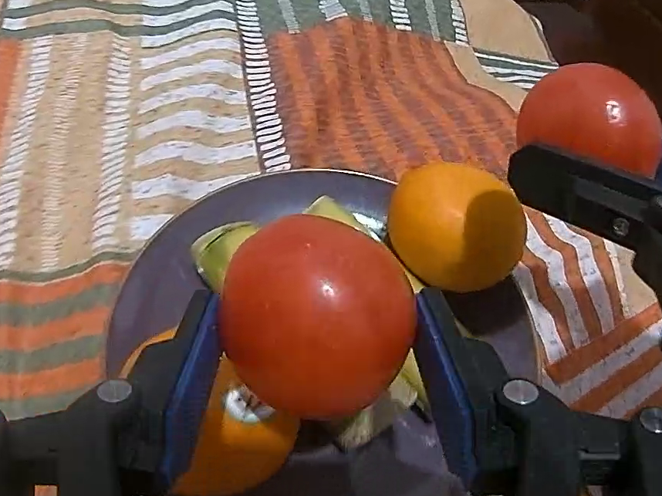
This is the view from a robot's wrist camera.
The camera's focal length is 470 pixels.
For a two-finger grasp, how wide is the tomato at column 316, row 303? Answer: Approximately 4.5 centimeters.
